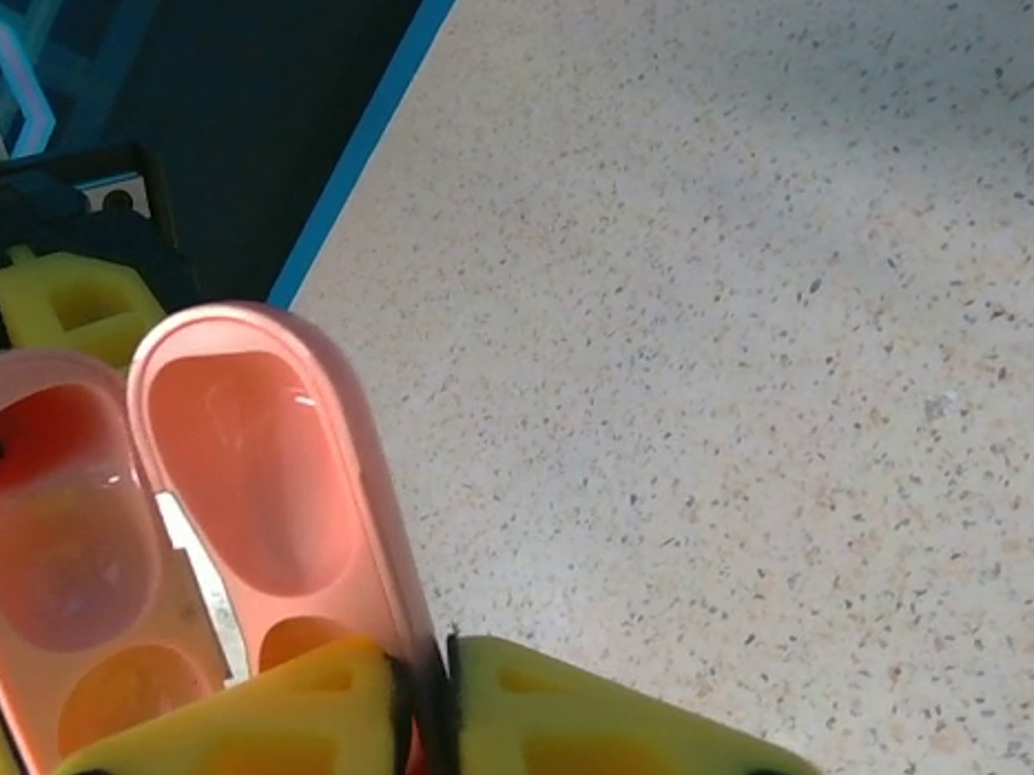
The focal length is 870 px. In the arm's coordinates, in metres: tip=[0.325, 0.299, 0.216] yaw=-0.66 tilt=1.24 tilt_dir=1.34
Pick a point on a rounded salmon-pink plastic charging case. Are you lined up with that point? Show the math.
Rounded salmon-pink plastic charging case: at (246, 424)
Going straight down, the gripper lands at: (427, 678)
Error right in the picture ≈ 0.002 m
Error up in the picture ≈ 0.022 m
Picture right, in the arm's axes = (cos(yaw), sin(yaw)) = (cos(-0.66), sin(-0.66)) = (0.790, -0.613)
Picture up, in the arm's axes = (-sin(yaw), cos(yaw)) = (0.613, 0.790)
Move = error right · picture right + error up · picture up = 0.002 · (0.790, -0.613) + 0.022 · (0.613, 0.790) = (0.015, 0.016) m
Target = tip + move = (0.325, 0.299) + (0.015, 0.016) = (0.340, 0.315) m
Length of the move = √(0.015² + 0.016²) = 0.022 m
Lined up (within 0.02 m)? 0.022 ≥ 0.02, so no
